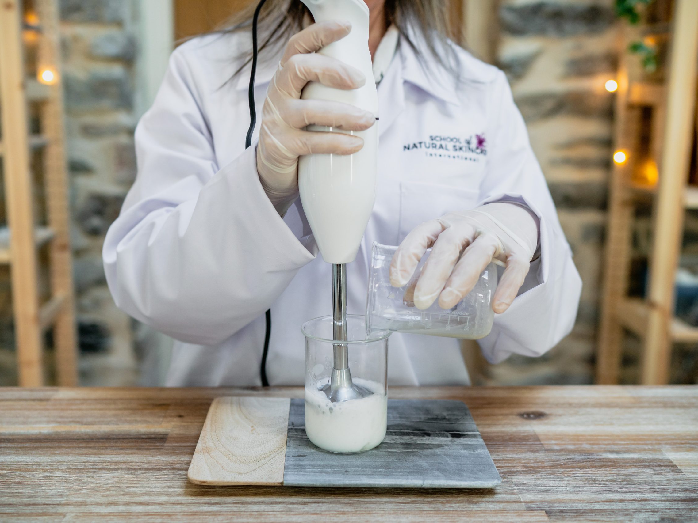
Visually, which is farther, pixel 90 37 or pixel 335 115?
pixel 90 37

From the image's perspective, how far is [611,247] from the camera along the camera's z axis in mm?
1783

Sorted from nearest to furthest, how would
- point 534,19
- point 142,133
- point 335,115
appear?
point 335,115
point 142,133
point 534,19

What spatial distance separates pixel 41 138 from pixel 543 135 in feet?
4.68

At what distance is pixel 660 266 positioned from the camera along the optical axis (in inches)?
66.0

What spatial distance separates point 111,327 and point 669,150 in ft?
5.49

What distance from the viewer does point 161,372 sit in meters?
2.11

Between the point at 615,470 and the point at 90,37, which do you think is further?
the point at 90,37

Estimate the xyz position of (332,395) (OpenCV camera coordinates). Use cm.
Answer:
(-2, 14, 63)

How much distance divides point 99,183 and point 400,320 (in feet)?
4.79

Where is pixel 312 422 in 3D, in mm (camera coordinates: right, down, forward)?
(-38, 167, 630)

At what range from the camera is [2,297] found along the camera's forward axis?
200 centimetres

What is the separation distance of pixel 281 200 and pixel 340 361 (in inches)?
8.0

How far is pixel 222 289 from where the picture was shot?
74 centimetres

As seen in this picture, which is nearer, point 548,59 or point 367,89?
point 367,89

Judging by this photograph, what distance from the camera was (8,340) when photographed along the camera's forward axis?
201cm

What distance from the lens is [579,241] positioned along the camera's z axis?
1808mm

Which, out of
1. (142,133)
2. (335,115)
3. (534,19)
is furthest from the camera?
(534,19)

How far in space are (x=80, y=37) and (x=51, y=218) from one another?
0.53 m

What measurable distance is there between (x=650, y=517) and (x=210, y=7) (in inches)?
74.4

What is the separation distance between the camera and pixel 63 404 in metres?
0.74

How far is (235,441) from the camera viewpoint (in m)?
0.64

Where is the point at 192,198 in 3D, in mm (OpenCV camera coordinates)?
(-221, -89, 863)
